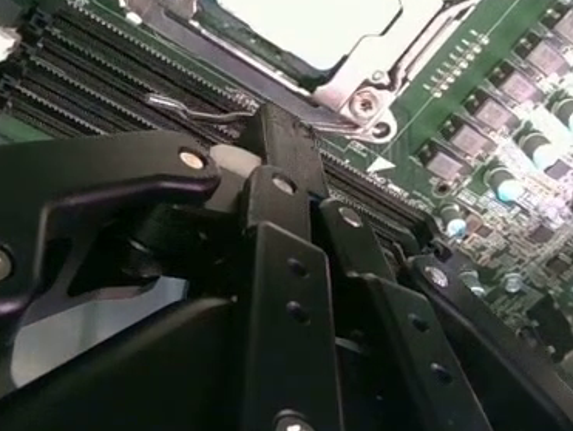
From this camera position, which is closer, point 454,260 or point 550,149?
point 550,149

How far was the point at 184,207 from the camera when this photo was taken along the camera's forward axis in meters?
0.106

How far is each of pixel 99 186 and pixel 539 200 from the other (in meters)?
0.166

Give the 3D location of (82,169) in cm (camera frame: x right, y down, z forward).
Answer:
(-3.1, -0.7, 9.1)

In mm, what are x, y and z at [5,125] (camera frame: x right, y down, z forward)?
(-83, -26, 172)

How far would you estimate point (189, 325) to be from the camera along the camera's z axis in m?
0.082

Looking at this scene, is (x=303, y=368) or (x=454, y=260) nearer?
(x=303, y=368)

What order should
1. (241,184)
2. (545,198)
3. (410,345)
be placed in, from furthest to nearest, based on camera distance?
(545,198) > (241,184) > (410,345)

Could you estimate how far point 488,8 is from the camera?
6.73 inches

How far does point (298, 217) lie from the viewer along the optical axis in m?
0.115

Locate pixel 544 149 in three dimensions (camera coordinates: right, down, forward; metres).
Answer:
(0.078, -0.020, 0.190)

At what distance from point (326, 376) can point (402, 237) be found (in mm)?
138

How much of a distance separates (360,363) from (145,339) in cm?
3.4

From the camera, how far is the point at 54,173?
8.7cm

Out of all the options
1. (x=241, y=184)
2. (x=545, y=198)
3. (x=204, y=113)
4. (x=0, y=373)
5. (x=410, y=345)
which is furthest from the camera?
(x=545, y=198)

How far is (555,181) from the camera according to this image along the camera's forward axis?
20.8 centimetres

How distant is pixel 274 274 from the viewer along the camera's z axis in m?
0.089

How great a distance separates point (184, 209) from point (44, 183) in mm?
27

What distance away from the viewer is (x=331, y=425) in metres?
0.069

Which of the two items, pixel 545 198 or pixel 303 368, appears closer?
pixel 303 368

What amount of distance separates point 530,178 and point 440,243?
3.7 cm

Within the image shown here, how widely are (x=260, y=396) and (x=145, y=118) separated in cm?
12.5

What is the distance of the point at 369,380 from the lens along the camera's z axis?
9.0 cm
